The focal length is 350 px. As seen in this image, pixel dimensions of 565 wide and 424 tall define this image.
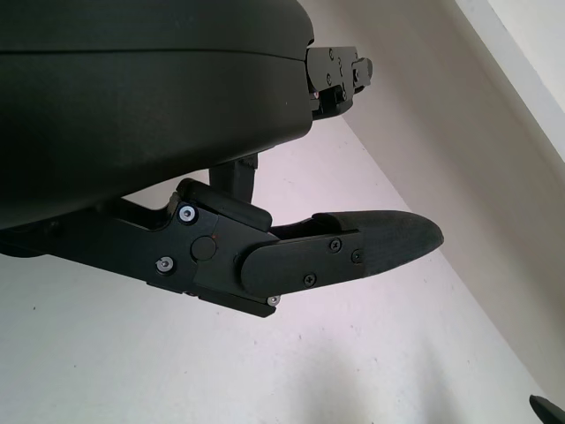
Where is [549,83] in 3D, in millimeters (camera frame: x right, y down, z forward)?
(274, -128, 351)

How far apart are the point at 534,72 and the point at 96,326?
1.426ft

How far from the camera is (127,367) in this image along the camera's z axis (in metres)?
0.144

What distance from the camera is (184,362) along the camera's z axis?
16.3cm

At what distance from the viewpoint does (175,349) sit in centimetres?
16.3

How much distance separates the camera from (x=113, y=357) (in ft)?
0.467

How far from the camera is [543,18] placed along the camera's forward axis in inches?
14.14

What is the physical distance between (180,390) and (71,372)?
4.7 centimetres

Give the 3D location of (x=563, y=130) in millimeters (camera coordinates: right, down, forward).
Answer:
(292, -81, 355)

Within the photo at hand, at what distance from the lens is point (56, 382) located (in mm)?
125

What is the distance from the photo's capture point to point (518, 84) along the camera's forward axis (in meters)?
0.359

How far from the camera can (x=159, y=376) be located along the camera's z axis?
0.151m

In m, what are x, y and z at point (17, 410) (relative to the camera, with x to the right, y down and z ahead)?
(-0.089, 0.067, 0.115)

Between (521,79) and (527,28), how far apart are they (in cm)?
5.2

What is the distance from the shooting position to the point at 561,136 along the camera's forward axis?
1.173 feet

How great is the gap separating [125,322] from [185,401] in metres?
0.044
